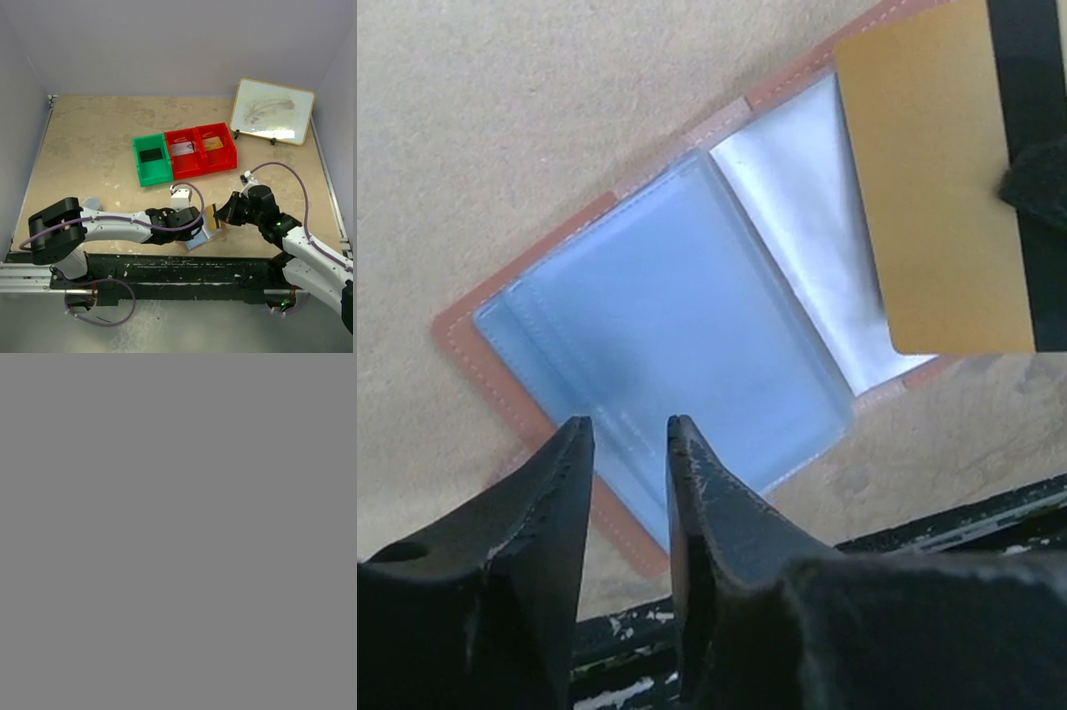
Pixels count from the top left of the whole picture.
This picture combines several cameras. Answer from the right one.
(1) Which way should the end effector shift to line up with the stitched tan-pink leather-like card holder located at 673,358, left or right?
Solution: right
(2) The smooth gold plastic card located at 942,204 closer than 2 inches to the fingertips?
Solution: no
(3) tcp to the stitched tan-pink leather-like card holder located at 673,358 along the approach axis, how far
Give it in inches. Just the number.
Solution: 1.2
